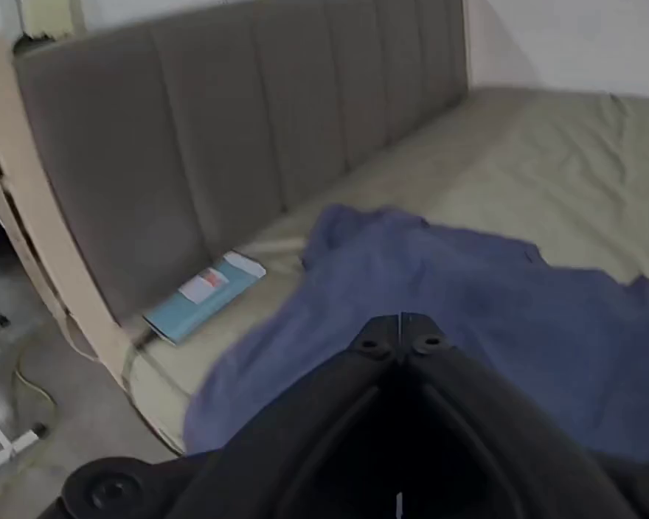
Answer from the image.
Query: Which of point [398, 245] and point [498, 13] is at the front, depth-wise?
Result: That's point [398, 245].
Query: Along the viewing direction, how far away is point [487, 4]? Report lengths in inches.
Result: That's 39.2 inches.
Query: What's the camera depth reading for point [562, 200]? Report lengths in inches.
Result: Somewhere near 22.4 inches.
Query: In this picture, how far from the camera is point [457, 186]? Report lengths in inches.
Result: Point [457, 186] sits about 26.3 inches away.
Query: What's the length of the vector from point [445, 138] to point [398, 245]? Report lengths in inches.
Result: Approximately 17.2 inches.
